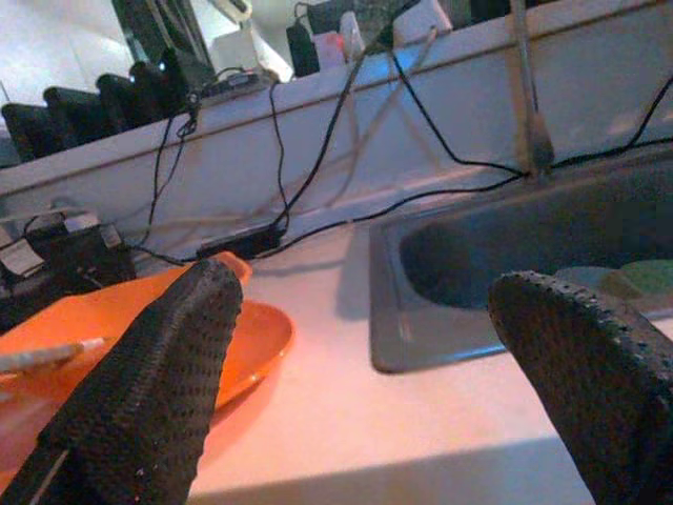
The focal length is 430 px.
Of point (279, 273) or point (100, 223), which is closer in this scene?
point (279, 273)

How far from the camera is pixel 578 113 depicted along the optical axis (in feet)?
2.07

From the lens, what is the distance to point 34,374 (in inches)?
8.73

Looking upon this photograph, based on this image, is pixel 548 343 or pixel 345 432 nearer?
pixel 548 343

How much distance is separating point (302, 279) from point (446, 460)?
0.32m

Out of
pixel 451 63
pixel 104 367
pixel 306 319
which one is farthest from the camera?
pixel 451 63

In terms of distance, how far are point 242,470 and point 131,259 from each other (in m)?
0.58

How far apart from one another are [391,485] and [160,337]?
158mm

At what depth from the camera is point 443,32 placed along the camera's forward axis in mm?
587

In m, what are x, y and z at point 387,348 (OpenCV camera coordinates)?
(0.031, 0.063, 0.273)

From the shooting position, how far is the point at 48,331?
335mm

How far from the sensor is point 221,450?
224 millimetres

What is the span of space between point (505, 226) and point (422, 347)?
1.242 ft

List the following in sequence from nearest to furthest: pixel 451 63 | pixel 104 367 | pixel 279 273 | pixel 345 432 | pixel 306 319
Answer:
pixel 104 367 → pixel 345 432 → pixel 306 319 → pixel 279 273 → pixel 451 63

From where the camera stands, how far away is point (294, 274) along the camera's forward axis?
1.666ft

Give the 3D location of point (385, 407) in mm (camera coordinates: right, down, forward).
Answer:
(24, 82, 223)

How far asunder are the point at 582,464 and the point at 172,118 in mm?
687

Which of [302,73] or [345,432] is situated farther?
[302,73]

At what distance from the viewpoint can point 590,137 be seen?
2.107 feet

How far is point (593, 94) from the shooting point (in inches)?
24.44

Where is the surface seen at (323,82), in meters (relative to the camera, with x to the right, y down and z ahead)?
(-0.023, -0.249, 0.628)

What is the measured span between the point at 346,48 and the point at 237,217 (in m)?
0.31

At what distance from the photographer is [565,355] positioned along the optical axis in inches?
3.03
